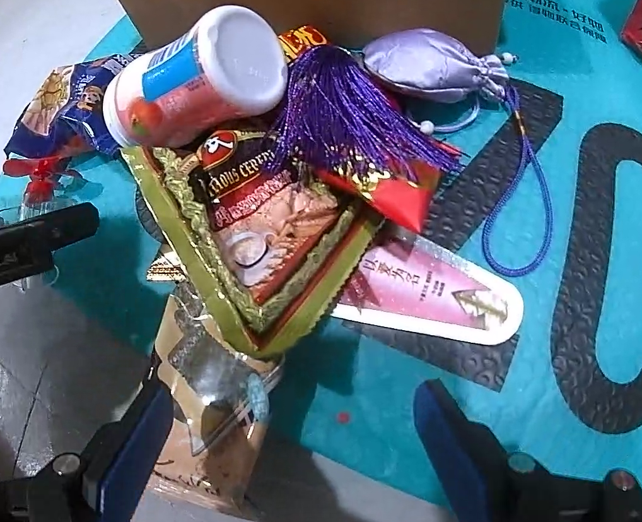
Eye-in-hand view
At what distance from the camera does the lilac pouch near <436, 65> appear?
a: 6 inches b: 2 inches c: 4 inches d: 10 inches
a

I'm checking: the cereal sachet near <272, 229> further than 4 inches from the camera?
a: No b: Yes
b

What distance is there between the teal mat near <581, 160> and the cereal sachet near <272, 229>?
a: 7 inches b: 4 inches
a

Quick one: the teal mat near <581, 160> nearer the lens than the purple tassel near <347, 115>?
a: Yes b: No
b

Depth check: which is nearer the camera, the pink bookmark near <429, 292> or pixel <292, 306>?
a: pixel <292, 306> b: the pink bookmark near <429, 292>
a

What's the camera's distance to pixel <467, 454>? I need it in inches. No need to be exact.
3 inches

Between pixel <265, 90> and pixel <98, 310>, which is nearer the lens?
a: pixel <98, 310> b: pixel <265, 90>
b

